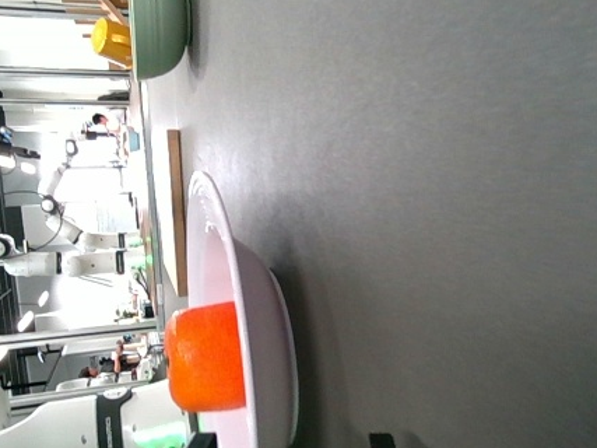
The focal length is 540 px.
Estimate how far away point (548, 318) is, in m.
0.10
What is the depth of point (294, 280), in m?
0.26
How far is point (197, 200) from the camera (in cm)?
32.0
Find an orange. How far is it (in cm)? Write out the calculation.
Pixel: (206, 356)
Edges: (197, 307), (209, 410)
Size in pixels = √((209 - 197)² + (410 - 307)²) = 104 px
Actual size ≈ 5.8 cm
Depth = focal length · actual size / size in pixels = 540 · 5.8 / 104 = 30.1 cm
